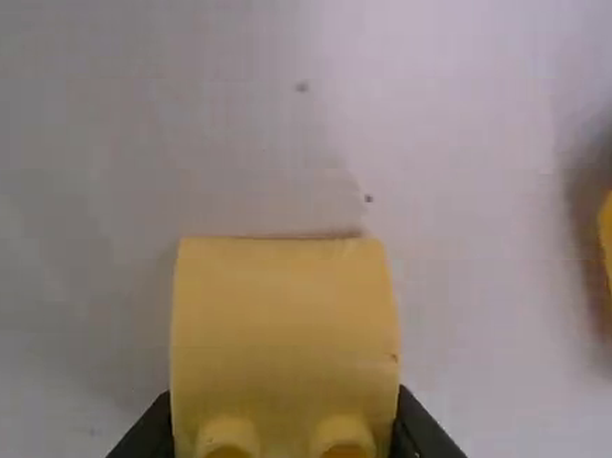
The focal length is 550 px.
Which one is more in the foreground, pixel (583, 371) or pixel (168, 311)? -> Pixel (168, 311) is in front.
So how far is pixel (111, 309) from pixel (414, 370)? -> Estimated: 5.7 cm.
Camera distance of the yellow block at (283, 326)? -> About 7.4 cm from the camera.
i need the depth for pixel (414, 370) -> Depth: 10.7 cm.
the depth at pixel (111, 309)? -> Close to 8.9 cm.
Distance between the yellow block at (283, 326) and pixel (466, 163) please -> Best guess: 4.3 cm.
